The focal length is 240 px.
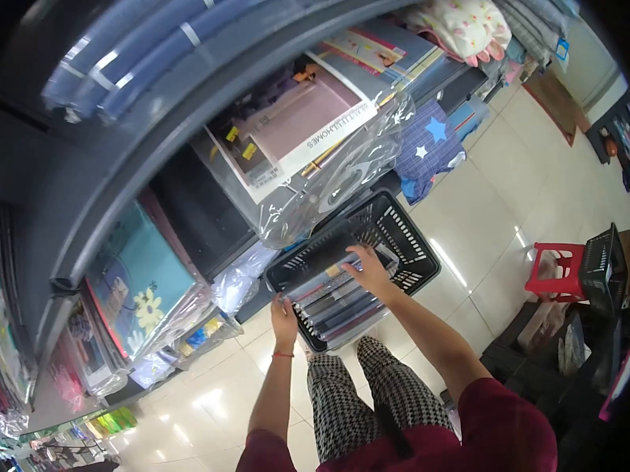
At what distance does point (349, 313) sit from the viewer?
64.2cm

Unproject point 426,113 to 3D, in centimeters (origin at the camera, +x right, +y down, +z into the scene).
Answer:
(35.2, -37.0, 61.2)

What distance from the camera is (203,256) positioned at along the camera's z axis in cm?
47.8

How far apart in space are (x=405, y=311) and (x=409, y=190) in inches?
17.21

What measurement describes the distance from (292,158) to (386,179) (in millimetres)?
859

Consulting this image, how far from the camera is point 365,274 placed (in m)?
0.50

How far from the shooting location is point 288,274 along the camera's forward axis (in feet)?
2.49

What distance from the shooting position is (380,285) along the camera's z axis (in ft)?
1.56

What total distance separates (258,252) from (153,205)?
344 millimetres

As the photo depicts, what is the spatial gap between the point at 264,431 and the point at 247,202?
387mm

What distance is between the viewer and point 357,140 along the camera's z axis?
0.31 meters

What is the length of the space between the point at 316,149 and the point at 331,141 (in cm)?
2.1

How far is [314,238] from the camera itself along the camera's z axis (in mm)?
732

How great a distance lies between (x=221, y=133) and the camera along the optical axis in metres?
0.31

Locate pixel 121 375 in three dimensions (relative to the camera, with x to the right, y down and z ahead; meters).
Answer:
(-0.492, 0.377, 0.396)

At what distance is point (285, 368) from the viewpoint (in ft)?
1.47

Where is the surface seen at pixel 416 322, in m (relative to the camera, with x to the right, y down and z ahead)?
(0.191, 0.158, 0.398)

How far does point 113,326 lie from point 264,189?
1.526 feet
